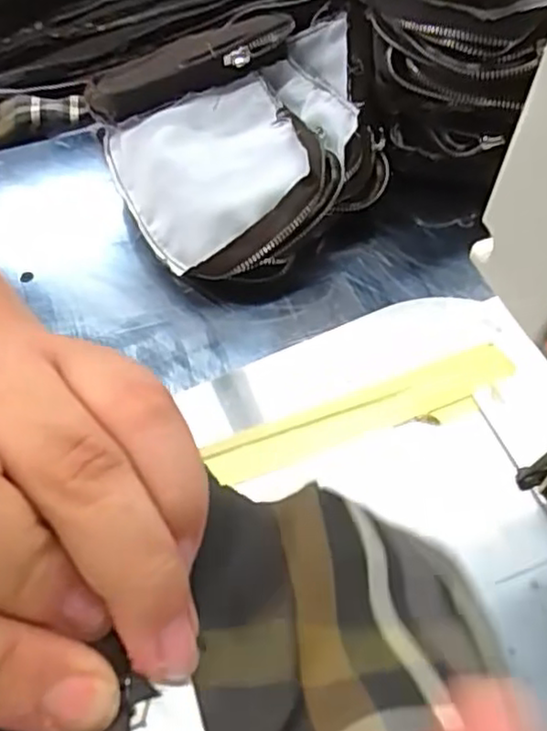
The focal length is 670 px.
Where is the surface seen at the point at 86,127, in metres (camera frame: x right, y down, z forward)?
(-0.135, -0.171, 0.477)

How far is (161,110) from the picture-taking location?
1.342ft

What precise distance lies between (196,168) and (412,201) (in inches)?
6.00

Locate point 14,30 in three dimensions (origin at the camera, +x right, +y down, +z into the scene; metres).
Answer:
(-0.196, -0.253, 0.496)

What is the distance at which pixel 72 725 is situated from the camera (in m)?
0.128

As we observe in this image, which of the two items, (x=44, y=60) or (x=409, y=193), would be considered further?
(x=44, y=60)

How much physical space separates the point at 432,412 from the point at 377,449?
3.6 cm

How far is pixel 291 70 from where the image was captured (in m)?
0.439

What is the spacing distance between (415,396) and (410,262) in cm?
9.8

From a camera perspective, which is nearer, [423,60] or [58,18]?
[423,60]

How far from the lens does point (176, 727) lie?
13.0 cm

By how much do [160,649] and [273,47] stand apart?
15.15 inches

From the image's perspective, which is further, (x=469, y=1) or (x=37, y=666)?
(x=469, y=1)

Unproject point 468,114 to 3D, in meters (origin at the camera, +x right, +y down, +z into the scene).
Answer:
(0.113, -0.145, 0.387)

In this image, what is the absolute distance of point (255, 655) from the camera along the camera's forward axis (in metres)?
0.151

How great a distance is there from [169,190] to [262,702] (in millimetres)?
306

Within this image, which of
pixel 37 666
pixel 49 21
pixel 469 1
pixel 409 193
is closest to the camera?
pixel 37 666

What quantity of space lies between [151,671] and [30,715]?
23 mm

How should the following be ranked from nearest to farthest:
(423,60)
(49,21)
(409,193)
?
1. (423,60)
2. (409,193)
3. (49,21)

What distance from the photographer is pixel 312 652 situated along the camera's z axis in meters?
0.156

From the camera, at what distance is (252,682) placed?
14.6 cm

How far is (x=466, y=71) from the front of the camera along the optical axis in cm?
35.8

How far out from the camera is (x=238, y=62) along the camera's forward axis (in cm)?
41.7
